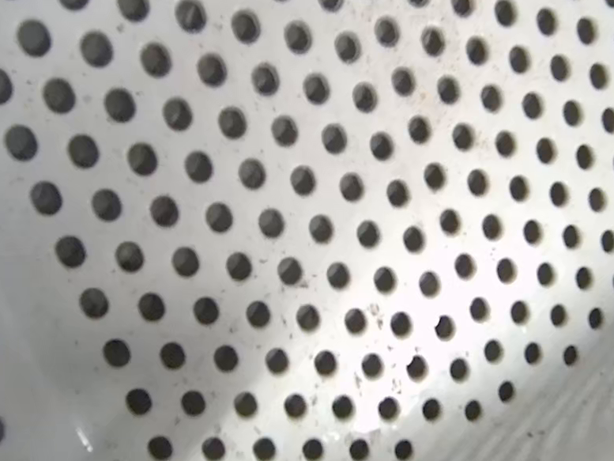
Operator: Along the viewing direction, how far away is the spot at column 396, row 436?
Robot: approx. 154 mm
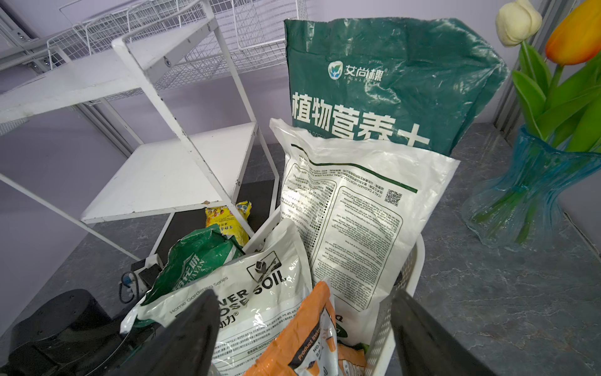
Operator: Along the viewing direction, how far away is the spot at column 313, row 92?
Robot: approx. 255 mm
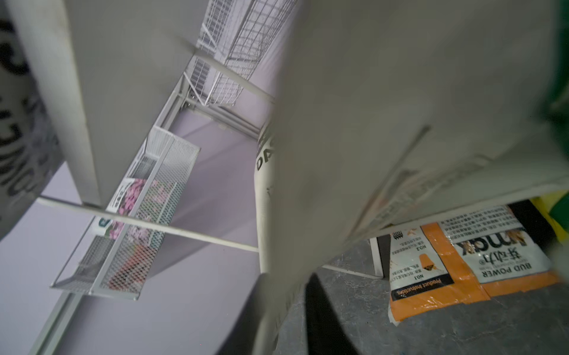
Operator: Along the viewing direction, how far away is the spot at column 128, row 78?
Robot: approx. 102 mm
